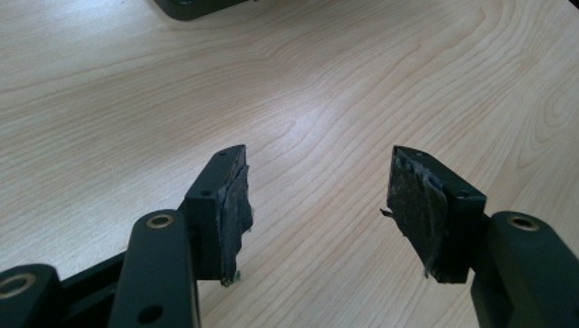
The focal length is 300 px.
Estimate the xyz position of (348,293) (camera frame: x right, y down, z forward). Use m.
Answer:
(0.030, 0.066, 0.152)

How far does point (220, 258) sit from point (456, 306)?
0.157 meters

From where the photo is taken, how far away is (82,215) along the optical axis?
5.10 inches

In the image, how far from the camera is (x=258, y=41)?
204 mm

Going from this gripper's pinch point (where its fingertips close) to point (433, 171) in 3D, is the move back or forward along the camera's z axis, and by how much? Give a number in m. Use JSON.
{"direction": "back", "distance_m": 0.029}

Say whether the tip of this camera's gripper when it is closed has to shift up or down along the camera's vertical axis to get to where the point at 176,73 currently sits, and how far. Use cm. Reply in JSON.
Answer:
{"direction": "up", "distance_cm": 5.5}

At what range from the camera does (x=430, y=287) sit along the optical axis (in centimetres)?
16.7

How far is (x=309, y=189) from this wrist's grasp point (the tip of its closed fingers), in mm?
59

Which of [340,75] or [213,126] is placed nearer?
[213,126]

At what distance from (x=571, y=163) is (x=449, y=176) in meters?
0.271

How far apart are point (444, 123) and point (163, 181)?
20.3 centimetres

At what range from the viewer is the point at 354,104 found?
20.7 cm

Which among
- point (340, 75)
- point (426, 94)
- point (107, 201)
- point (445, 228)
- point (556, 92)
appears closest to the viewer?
point (445, 228)

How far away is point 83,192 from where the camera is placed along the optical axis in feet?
0.438

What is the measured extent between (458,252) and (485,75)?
26.3cm

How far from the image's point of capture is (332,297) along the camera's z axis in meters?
0.149

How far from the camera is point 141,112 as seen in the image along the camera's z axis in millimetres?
157

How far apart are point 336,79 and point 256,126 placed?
0.075 m

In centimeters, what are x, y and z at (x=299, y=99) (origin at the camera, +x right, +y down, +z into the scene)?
(0.7, -4.2, 19.4)

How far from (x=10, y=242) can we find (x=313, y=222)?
13.2 centimetres

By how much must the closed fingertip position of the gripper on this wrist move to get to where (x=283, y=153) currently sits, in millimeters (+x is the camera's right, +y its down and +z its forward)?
(-14, -8, 62)

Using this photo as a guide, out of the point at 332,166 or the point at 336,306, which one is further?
the point at 332,166

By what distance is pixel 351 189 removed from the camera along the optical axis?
17.8 cm

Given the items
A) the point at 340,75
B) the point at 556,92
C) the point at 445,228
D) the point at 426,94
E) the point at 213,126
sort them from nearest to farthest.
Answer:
the point at 445,228 < the point at 213,126 < the point at 340,75 < the point at 426,94 < the point at 556,92

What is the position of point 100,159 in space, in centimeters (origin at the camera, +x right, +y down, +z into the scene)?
(-9.1, -0.2, 14.1)

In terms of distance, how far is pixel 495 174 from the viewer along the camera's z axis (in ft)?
0.730

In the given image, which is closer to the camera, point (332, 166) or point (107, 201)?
point (107, 201)
